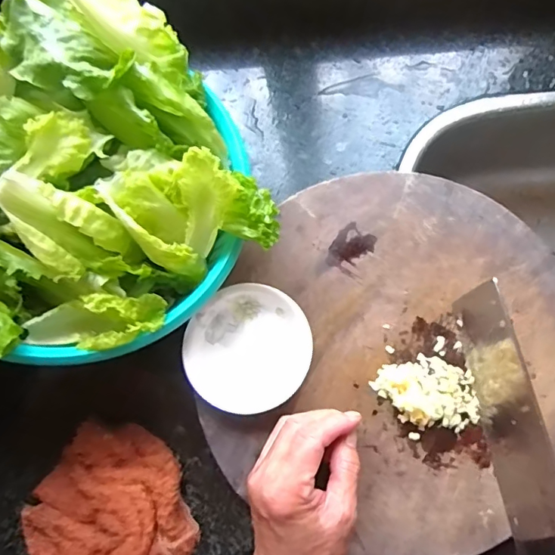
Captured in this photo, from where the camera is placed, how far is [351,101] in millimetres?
471

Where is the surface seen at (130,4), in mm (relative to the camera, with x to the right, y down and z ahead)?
(-94, -179, 337)

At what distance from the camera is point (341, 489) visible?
12.51 inches

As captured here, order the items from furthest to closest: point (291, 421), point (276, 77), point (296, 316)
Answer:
point (276, 77), point (296, 316), point (291, 421)

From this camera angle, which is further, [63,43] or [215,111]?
[215,111]

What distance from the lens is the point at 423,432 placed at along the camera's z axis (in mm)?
362

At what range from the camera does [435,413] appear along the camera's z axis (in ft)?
1.177

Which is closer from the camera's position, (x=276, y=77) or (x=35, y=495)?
(x=35, y=495)

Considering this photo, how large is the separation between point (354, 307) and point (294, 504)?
15.9cm

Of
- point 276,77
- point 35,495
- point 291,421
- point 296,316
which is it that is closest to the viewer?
point 291,421

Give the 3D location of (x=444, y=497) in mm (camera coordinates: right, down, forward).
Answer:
(128, 167, 349)

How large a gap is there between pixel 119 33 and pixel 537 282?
0.355 meters

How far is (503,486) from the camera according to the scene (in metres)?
0.344

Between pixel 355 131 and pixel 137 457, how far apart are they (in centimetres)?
35.1

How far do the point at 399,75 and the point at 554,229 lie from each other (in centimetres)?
29.1

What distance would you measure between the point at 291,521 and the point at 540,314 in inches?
9.82

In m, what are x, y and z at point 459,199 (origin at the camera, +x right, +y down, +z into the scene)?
(0.155, -0.065, 0.397)

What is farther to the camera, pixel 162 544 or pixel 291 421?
pixel 162 544

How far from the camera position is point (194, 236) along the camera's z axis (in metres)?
0.347

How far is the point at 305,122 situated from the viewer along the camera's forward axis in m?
0.475

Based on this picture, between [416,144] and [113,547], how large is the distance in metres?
0.437

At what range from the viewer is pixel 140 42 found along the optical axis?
1.109 feet

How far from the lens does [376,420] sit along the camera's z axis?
1.208ft
